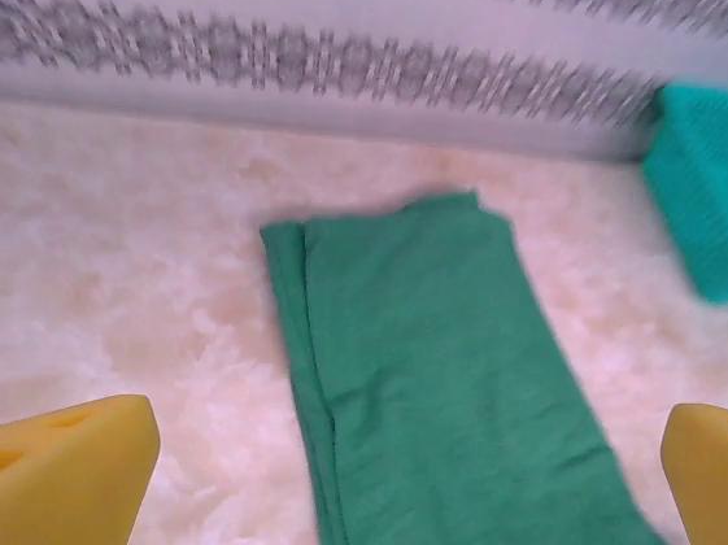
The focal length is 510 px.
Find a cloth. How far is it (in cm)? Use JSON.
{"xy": [450, 431], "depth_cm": 39.6}
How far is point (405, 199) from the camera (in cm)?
52.0
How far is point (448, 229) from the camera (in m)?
0.487
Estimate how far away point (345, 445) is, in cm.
36.6
